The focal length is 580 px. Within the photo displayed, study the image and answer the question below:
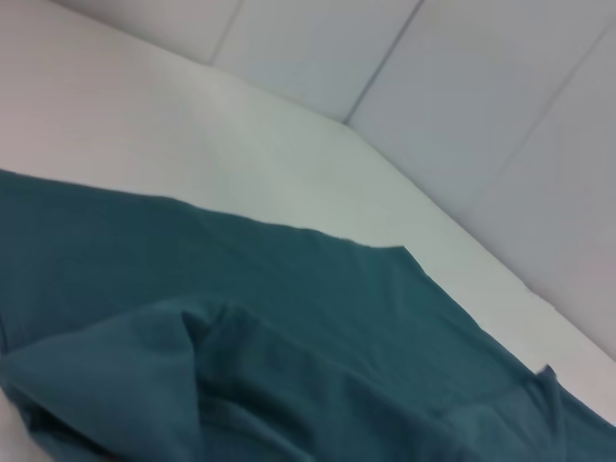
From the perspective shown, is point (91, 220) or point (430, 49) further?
point (430, 49)

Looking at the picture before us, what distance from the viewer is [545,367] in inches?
26.12

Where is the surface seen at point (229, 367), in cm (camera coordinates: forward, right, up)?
(36.5, -4.5, -8.2)

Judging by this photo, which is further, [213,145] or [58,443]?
[213,145]

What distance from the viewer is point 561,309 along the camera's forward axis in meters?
0.979

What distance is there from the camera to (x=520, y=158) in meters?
1.066

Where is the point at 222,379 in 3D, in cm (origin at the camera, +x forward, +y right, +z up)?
(35.4, -4.7, -8.7)

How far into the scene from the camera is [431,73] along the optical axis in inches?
48.05

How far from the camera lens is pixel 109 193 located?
48.0 centimetres

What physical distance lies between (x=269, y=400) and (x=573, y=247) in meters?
0.782

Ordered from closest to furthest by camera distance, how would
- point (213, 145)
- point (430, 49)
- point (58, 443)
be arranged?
point (58, 443), point (213, 145), point (430, 49)

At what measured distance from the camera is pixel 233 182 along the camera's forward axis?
657 millimetres

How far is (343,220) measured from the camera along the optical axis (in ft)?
2.467

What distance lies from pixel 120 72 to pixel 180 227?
376mm

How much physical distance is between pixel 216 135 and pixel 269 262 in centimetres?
29.3

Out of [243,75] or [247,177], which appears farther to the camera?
[243,75]

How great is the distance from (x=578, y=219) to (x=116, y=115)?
0.748 meters

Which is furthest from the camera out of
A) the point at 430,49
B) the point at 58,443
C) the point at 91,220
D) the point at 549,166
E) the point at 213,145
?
the point at 430,49

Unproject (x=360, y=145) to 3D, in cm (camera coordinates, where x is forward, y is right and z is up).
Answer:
(124.4, 12.5, 18.9)

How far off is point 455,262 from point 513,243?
22.4cm

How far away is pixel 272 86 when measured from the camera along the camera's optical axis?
1191 millimetres

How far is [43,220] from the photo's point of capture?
1.308 ft

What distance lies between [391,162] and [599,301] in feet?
1.643
